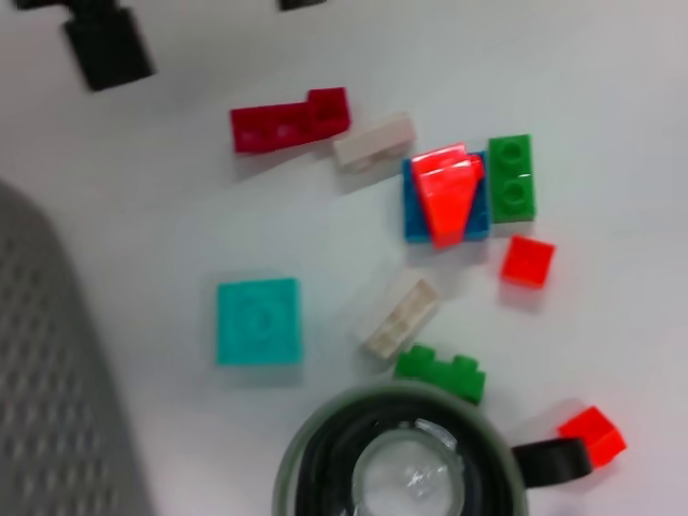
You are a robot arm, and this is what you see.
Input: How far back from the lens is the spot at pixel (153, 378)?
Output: 264 millimetres.
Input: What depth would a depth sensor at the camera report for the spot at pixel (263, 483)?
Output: 249 millimetres.
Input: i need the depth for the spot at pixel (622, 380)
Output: 233 millimetres.
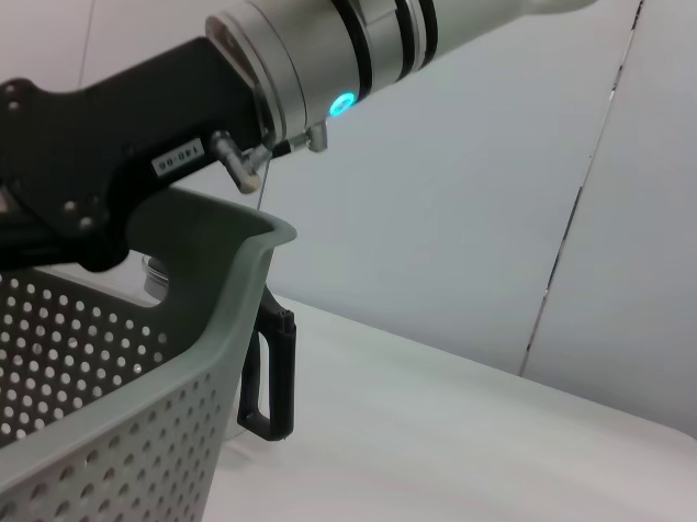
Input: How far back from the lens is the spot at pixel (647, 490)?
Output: 591 millimetres.
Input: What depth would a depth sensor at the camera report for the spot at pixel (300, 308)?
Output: 856 millimetres.
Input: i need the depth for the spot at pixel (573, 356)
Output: 821 millimetres.
